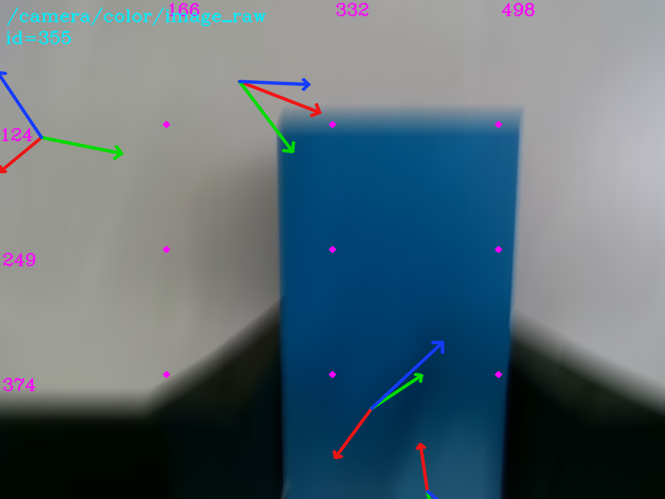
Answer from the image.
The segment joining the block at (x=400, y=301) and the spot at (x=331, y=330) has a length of 13 mm.
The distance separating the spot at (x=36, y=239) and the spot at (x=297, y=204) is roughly 96 mm.
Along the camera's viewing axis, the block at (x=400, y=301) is 72 mm out.
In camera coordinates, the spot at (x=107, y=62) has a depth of 111 mm.
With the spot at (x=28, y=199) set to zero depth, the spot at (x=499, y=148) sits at -49 mm.
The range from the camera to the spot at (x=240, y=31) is 108 mm.
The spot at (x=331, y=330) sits 73 mm from the camera.
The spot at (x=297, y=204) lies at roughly 70 mm from the camera.
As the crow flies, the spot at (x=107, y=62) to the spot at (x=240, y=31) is 39 mm.
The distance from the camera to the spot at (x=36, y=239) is 119 mm.
